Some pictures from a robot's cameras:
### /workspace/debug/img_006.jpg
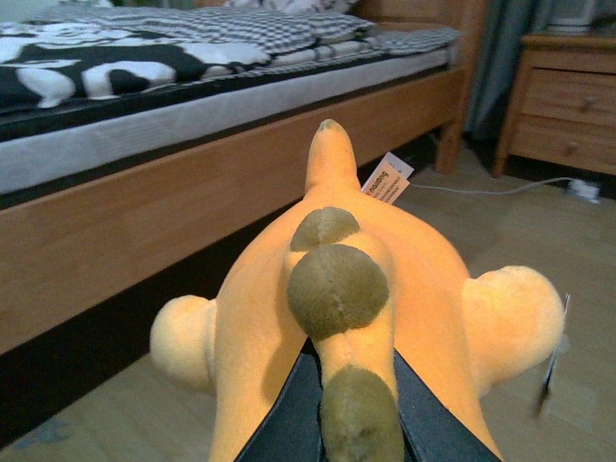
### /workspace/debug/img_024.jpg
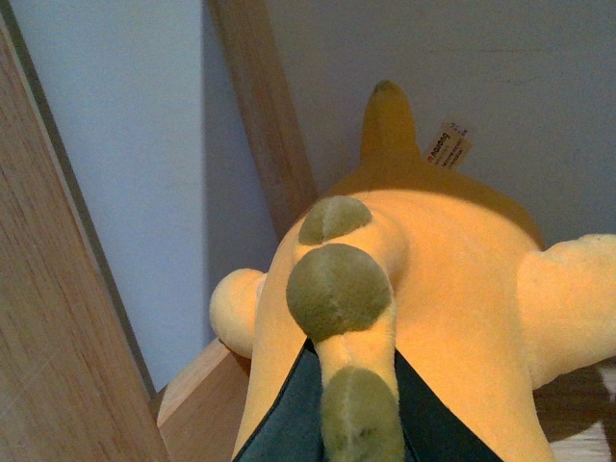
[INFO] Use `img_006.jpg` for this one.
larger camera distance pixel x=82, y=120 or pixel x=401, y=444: pixel x=82, y=120
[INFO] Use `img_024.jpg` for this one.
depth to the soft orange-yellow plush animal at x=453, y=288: 11 centimetres
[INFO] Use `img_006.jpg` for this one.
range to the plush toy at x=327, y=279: 7 centimetres
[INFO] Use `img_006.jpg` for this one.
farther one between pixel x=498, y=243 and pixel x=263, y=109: pixel x=498, y=243
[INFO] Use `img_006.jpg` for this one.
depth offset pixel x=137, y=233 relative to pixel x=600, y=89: -76 centimetres
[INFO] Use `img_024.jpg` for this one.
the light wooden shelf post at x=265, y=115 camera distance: 29 centimetres
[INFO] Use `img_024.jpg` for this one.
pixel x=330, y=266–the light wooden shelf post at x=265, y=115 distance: 24 centimetres
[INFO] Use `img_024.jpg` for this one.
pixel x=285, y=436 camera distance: 6 centimetres
